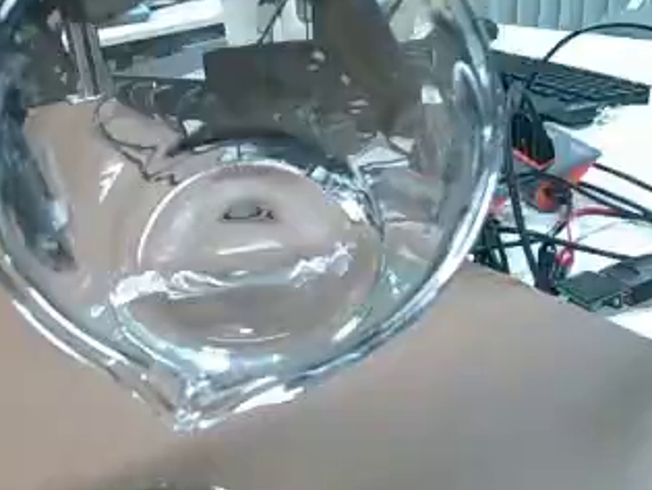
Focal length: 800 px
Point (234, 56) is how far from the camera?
216 mm
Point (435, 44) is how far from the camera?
205 mm
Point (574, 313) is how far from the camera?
524 mm
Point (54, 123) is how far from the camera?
205 mm
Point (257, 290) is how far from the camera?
205 mm
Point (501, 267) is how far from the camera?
595 mm
